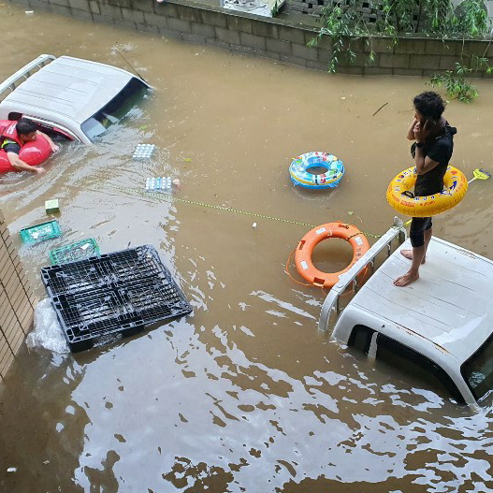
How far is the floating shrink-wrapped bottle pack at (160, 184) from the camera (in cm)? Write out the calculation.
Edge pixels: (144, 184), (173, 184)
Real size ≈ 37.5 cm
Size in the image = 173 - 144 = 29 px
Focal length ≈ 630 px
Distance from the camera = focal length × real size / size in the image = 630 × 37.5 / 29 = 814.7 cm
